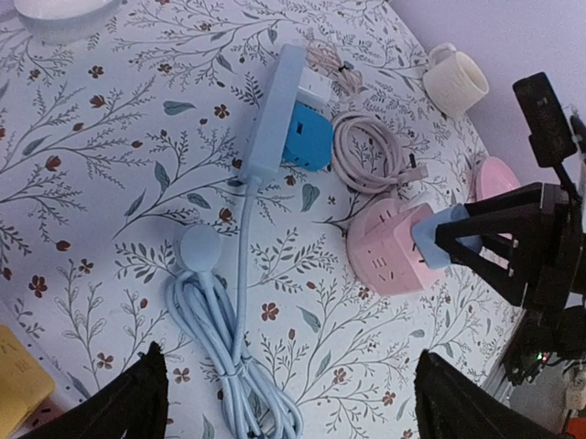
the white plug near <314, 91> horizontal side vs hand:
Right.
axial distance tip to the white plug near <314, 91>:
29.2 centimeters.
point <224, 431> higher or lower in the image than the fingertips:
Lower.
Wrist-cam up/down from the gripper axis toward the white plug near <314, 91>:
Up.
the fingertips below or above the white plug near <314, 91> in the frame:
Below.
